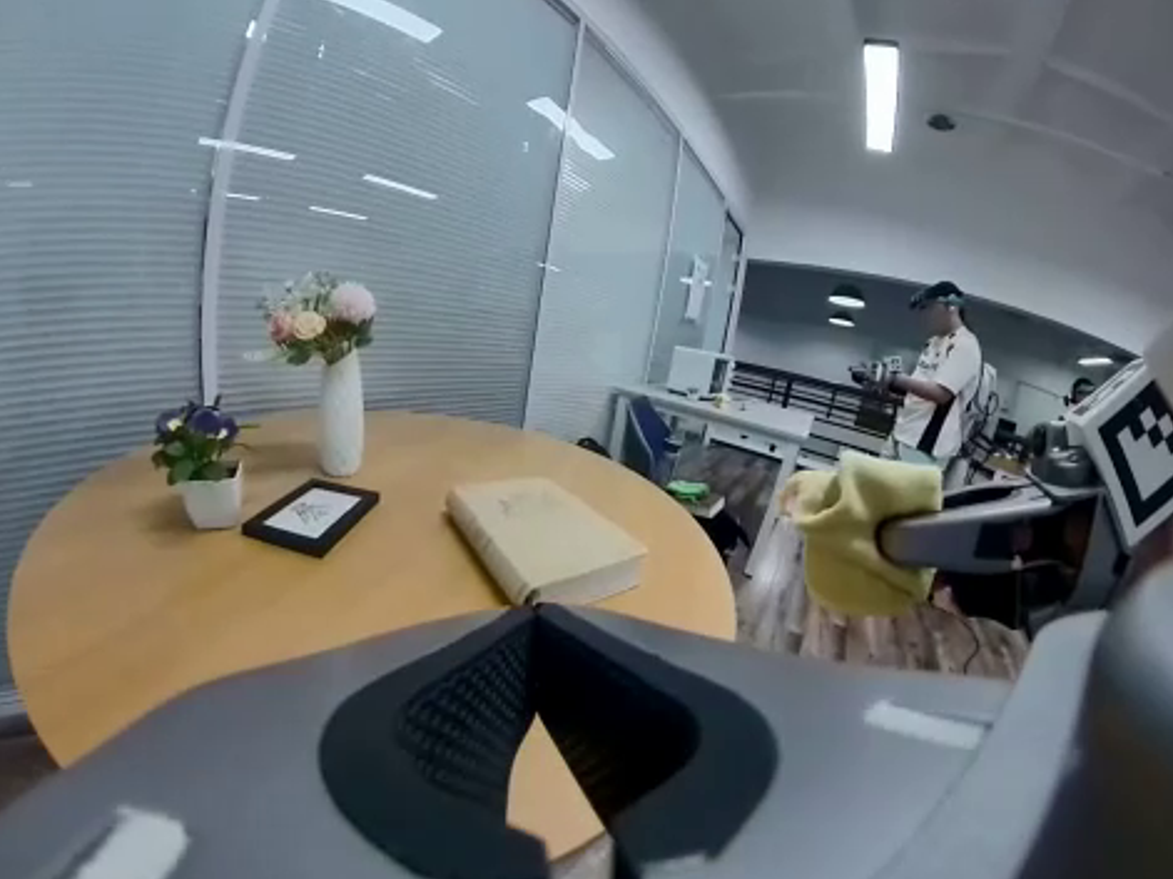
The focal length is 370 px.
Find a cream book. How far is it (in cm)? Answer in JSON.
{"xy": [541, 544], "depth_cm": 38.7}
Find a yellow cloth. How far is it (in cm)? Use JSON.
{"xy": [840, 509], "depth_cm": 17.3}
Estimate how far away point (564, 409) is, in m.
1.776
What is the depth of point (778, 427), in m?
1.603
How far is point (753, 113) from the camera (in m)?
2.407
